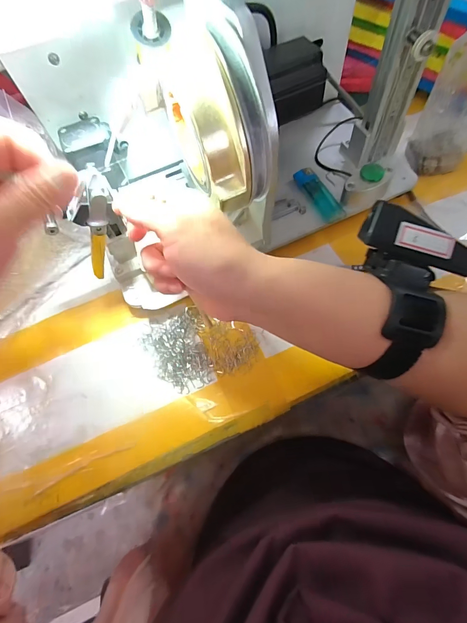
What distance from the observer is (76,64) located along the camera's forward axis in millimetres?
294

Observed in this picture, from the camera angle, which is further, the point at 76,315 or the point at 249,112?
the point at 76,315

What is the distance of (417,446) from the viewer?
0.40m

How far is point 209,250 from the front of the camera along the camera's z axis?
0.19 metres

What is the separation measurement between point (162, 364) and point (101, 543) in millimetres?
919

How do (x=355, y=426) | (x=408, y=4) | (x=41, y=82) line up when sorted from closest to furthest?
(x=408, y=4) < (x=41, y=82) < (x=355, y=426)

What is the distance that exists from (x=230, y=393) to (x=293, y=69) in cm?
32.3

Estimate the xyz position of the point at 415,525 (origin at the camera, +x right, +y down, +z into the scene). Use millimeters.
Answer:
(109, 128, 195)

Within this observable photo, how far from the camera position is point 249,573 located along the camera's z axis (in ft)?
0.69

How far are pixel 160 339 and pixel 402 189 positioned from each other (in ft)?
1.05

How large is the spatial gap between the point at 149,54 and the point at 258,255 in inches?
6.66

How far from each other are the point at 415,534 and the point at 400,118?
0.38 metres

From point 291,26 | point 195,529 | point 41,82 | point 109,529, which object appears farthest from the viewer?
point 109,529

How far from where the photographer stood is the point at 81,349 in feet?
1.07

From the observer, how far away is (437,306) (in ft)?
0.66

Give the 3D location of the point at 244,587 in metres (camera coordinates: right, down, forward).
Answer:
(0.007, 0.172, 0.203)

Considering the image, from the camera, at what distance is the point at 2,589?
0.21 meters

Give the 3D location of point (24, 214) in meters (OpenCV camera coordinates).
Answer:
(-0.095, -0.044, 0.149)

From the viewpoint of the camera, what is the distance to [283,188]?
1.219 ft

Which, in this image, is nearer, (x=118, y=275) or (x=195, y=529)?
(x=118, y=275)

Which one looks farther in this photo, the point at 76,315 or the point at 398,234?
the point at 76,315

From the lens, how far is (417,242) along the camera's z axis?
0.21 meters

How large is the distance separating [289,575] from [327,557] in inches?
1.03
